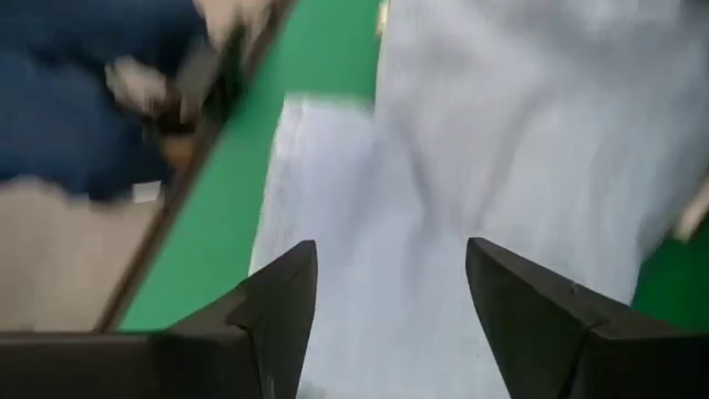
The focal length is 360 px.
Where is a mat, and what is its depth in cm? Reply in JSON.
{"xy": [500, 166], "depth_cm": 28.3}
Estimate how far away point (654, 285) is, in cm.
27.4
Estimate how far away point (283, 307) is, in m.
0.071
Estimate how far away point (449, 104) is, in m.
0.290
